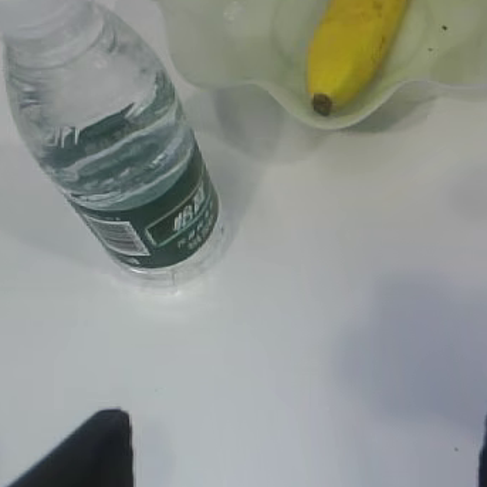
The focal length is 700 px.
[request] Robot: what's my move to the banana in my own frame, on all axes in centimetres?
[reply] Move 3.2 cm to the right, 6.5 cm up and 28.1 cm forward.
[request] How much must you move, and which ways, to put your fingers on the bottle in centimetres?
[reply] Head 6.6 cm to the left, 2.8 cm up and 14.5 cm forward.
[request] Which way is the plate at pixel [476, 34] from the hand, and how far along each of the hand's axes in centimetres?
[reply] You'd move 9.5 cm to the right, 5.7 cm up and 30.2 cm forward.
